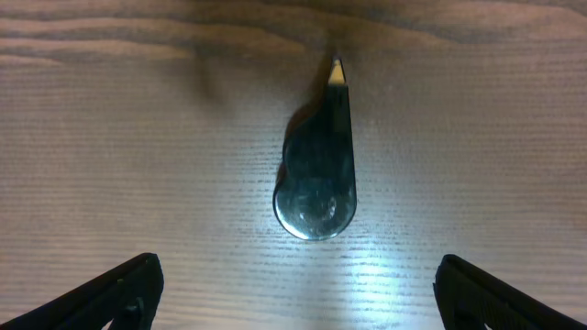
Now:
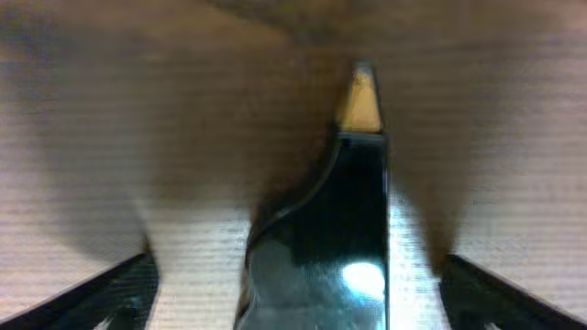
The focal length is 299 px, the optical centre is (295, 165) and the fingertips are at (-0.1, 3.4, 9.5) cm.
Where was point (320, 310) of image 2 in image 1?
[319, 179]
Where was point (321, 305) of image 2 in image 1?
[319, 177]
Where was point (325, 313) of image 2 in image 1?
[321, 179]
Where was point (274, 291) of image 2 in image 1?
[296, 166]
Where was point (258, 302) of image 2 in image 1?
[288, 173]
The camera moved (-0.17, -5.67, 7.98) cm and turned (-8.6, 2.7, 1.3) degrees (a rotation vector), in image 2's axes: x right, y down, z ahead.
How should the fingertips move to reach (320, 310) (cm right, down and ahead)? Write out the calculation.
In image 1: (319, 179)
Lens distortion: small
With the camera's turn undone = (319, 179) rotated by (8.6, -2.7, -1.3) degrees = (305, 134)
Parallax in y = 134 - 310 = -176 px
Pixels from centre = 134 - 165 = -31 px
Depth = (focal length * move down - pixels from centre * move ahead) / parallax = (299 * (-5.67) - (-31) * 7.98) / (-176) = (-1695.33 - (-247.38)) / (-176) = -1447.95 / (-176) = 8.2 cm
Right of the camera = (x - centre x) * depth / focal length = (320 - 295) * 8.2 / 299 = 0.7 cm
Down from the camera = (y - centre y) * depth / focal length = (310 - 165) * 8.2 / 299 = 4.0 cm
From the fingertips = (right, down, depth) - fingertips = (0.7, 4.0, 8.2) - (-0.1, 3.4, 9.5) = (0.8, 0.6, -1.3) cm
If I closed now, would that point be between the fingertips? yes
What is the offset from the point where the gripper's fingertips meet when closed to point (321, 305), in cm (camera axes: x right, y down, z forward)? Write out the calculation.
In image 1: (319, 177)
Lens distortion: small
With the camera's turn undone = (319, 177) rotated by (8.6, -2.7, -1.3) degrees = (305, 132)
Parallax in y = 132 - 305 = -173 px
Pixels from centre = 132 - 165 = -33 px
Depth = (focal length * move down - pixels from centre * move ahead) / parallax = (299 * (-5.67) - (-33) * 7.98) / (-173) = (-1695.33 - (-263.34)) / (-173) = -1431.99 / (-173) = 8.3 cm
Right of the camera = (x - centre x) * depth / focal length = (321 - 295) * 8.3 / 299 = 0.7 cm
Down from the camera = (y - centre y) * depth / focal length = (305 - 165) * 8.3 / 299 = 3.9 cm
From the fingertips = (right, down, depth) - fingertips = (0.7, 3.9, 8.3) - (-0.1, 3.4, 9.5) = (0.8, 0.5, -1.2) cm
If I closed now, would that point be between the fingertips? yes
